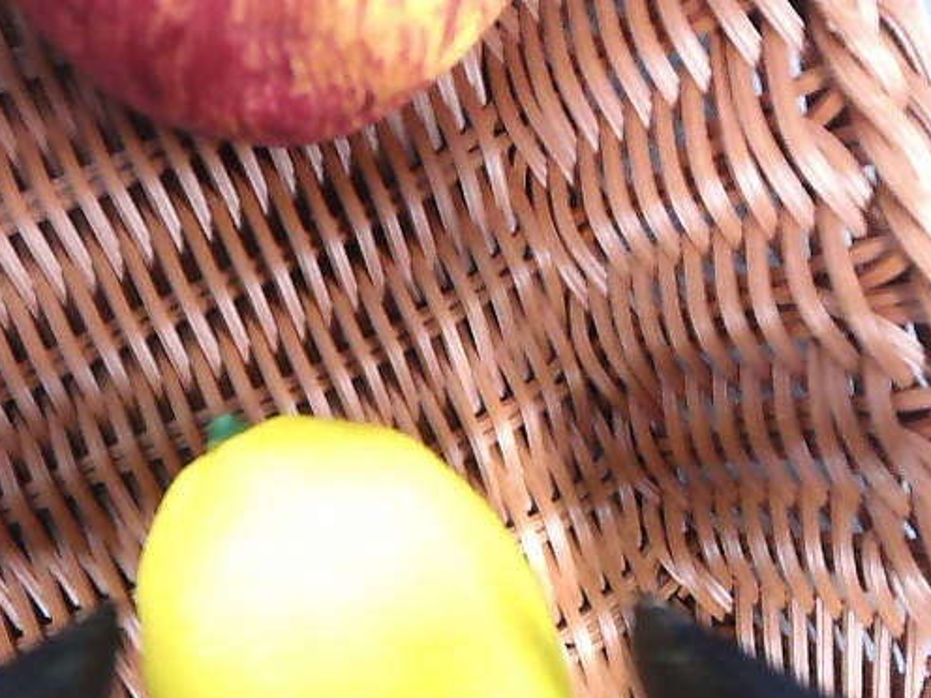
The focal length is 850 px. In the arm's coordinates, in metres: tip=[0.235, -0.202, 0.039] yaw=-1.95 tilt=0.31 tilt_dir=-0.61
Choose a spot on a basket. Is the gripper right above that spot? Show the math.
Basket: pixel (641, 267)
Spot straight below the gripper: (377, 624)
Error right in the image ≈ 0.044 m
Error up in the image ≈ 0.056 m
Image right, in the arm's axes = (cos(yaw), sin(yaw)) = (cos(-1.95), sin(-1.95)) = (-0.370, -0.929)
Image up, in the arm's axes = (-sin(yaw), cos(yaw)) = (0.929, -0.370)
Move = error right × image right + error up × image up = 0.044 × (-0.370, -0.929) + 0.056 × (0.929, -0.370) = (0.036, -0.062) m
New position = tip + move = (0.235, -0.202) + (0.036, -0.062) = (0.271, -0.264) m
Distance to move = √(0.036² + (-0.062)²) = 0.072 m
Lined up (within 0.02 m)? 0.072 ≥ 0.02, so no
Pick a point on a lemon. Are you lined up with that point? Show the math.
Lemon: pixel (353, 665)
Spot straight below the gripper: (377, 624)
Error right in the image ≈ -0.005 m
Error up in the image ≈ 0.005 m (as if seen from straight overhead; perspective puts the point's pixel below the landing spot)
Image right, in the arm's axes = (cos(yaw), sin(yaw)) = (cos(-1.95), sin(-1.95)) = (-0.370, -0.929)
Image up, in the arm's axes = (-sin(yaw), cos(yaw)) = (0.929, -0.370)
Move = error right × image right + error up × image up = -0.005 × (-0.370, -0.929) + 0.005 × (0.929, -0.370) = (0.006, 0.003) m
New position = tip + move = (0.235, -0.202) + (0.006, 0.003) = (0.241, -0.199) m
Distance to move = √(0.006² + 0.003²) = 0.007 m
Lined up (within 0.02 m)? 0.007 < 0.02, so yes
